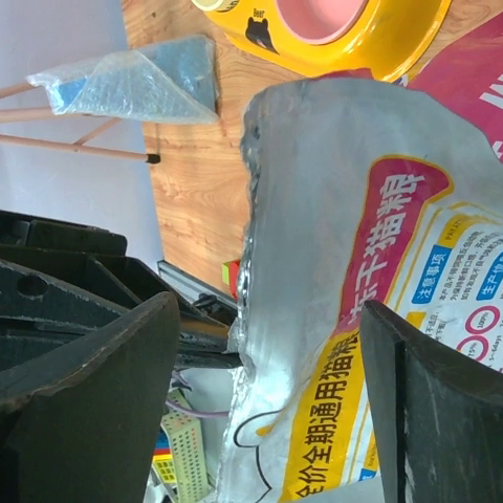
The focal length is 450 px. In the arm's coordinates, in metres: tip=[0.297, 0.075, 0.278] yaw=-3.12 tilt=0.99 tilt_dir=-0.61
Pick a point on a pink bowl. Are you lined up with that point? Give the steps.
Pink bowl: at (319, 20)
Spot straight below the gripper: (289, 295)
Gap right in the picture ≈ -0.234 m, ignoring height (the point only appears right of the landing spot because of the viewpoint)
Gap up in the picture ≈ 0.122 m
Picture right, in the arm's axes = (cos(yaw), sin(yaw)) = (cos(-3.12), sin(-3.12)) = (-1.000, -0.022)
Picture up, in the arm's axes = (-sin(yaw), cos(yaw)) = (0.022, -1.000)
Move = gap right × picture right + gap up × picture up = -0.234 × (-1.000, -0.022) + 0.122 × (0.022, -1.000) = (0.237, -0.117) m
Goal = tip + move = (0.297, 0.075) + (0.237, -0.117) = (0.534, -0.042) m
Length of the move = √(0.237² + (-0.117)²) = 0.264 m
Lined up (within 0.02 m)? 0.264 ≥ 0.02, so no
